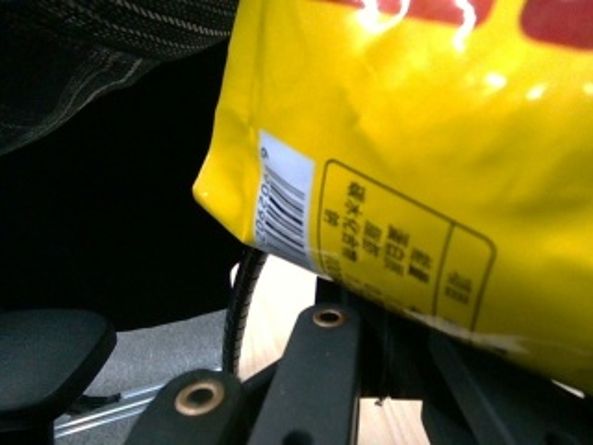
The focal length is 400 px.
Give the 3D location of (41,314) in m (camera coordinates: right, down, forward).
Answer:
(-0.180, 0.065, 0.301)

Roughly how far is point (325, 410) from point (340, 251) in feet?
0.086

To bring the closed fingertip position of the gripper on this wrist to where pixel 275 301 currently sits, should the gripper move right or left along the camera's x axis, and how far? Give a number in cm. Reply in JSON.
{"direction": "left", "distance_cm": 3.6}

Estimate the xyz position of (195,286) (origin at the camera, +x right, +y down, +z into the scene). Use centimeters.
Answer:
(-26.7, 17.1, 110.4)

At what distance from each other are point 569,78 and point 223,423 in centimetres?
6.0

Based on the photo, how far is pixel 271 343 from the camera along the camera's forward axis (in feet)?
0.969

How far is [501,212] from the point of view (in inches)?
1.92

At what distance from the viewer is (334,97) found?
62 millimetres

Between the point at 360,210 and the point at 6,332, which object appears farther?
the point at 6,332

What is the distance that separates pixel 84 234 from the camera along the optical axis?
91.6cm

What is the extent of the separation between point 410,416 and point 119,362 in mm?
1327

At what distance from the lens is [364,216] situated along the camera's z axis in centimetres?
6.3

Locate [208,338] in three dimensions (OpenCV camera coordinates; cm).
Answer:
(-28.4, 37.8, 134.5)

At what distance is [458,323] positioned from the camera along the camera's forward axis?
2.33 inches

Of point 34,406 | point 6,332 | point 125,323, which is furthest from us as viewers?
point 125,323

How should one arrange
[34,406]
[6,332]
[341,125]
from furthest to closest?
[6,332] → [34,406] → [341,125]

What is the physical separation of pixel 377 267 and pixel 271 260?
339mm

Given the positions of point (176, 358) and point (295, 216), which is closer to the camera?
point (295, 216)

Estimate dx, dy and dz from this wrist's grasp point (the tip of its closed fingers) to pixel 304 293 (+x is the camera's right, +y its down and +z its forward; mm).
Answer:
(-11, 54, 231)

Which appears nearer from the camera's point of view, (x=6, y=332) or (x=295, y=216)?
(x=295, y=216)

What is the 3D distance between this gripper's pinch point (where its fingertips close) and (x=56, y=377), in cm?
22.8

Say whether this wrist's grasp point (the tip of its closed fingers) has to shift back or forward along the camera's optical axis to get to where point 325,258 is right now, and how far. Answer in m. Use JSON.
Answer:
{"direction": "back", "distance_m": 0.037}

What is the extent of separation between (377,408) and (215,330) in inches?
47.59

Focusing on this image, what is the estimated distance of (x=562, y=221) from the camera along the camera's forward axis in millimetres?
45

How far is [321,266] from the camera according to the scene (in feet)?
0.251

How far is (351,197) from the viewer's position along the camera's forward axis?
6.4 cm
